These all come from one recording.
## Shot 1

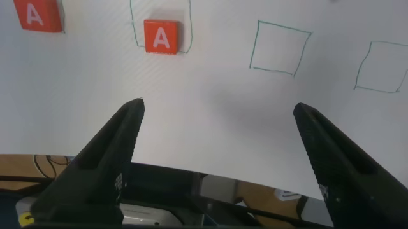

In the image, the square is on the right.
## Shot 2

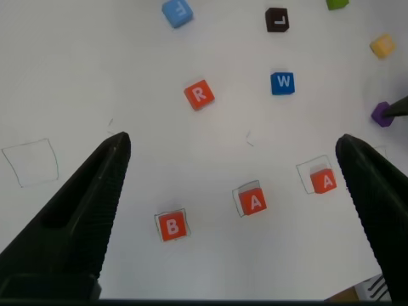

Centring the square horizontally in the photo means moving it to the right.
